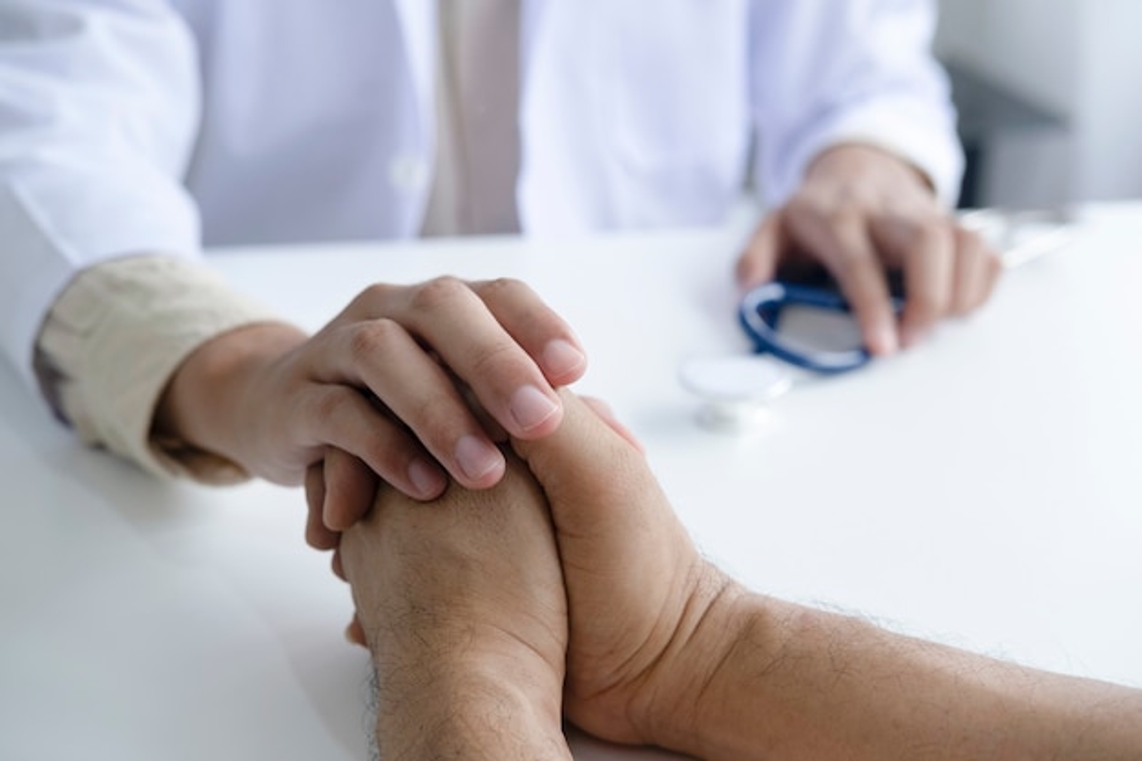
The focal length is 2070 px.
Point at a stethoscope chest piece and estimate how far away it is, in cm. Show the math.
Position in the image: (734, 389)
Edges: (683, 385), (789, 389)
Apparent span = sqrt((789 - 683)**2 + (389 - 385)**2) = 106 px
Physical span ~ 4.7 cm
Distance from the camera = focal length * physical span / apparent span = 2070 * 4.7 / 106 = 91.8 cm
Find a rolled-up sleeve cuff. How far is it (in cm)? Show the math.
Position in the image: (137, 354)
Edges: (121, 455), (152, 256)
Apparent span = sqrt((152 - 121)**2 + (455 - 256)**2) = 201 px
Physical span ~ 8.9 cm
Distance from the camera = focal length * physical span / apparent span = 2070 * 8.9 / 201 = 91.7 cm
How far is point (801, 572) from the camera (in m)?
0.809
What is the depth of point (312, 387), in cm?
79.9
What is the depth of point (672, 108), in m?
1.333
